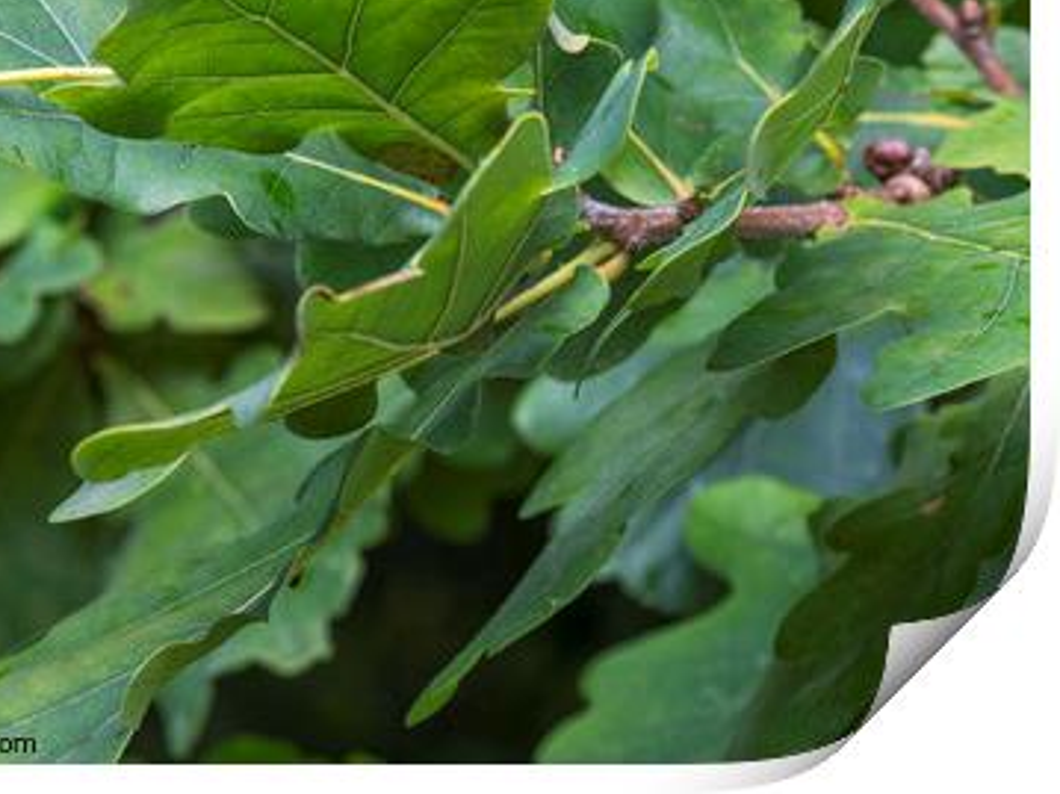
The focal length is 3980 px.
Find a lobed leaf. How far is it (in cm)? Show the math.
Location: (323, 45)
Edges: (57, 92), (541, 28)
Apparent span = √((541 − 57)² + (92 − 28)²) = 488 px
Actual span ≈ 5.9 cm
Distance = focal length × actual span ÷ apparent span = 3980 × 5.9 ÷ 488 = 48.1 cm
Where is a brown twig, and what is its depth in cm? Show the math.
Location: (780, 219)
Edges: (586, 225), (958, 175)
Apparent span = √((958 − 586)² + (225 − 175)²) = 375 px
Actual span ≈ 5.0 cm
Distance = focal length × actual span ÷ apparent span = 3980 × 5.0 ÷ 375 = 53.1 cm
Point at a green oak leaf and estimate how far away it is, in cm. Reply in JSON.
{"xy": [63, 28], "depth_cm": 50.7}
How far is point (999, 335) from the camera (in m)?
0.511
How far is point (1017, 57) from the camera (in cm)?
59.4
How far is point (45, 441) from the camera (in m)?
0.774
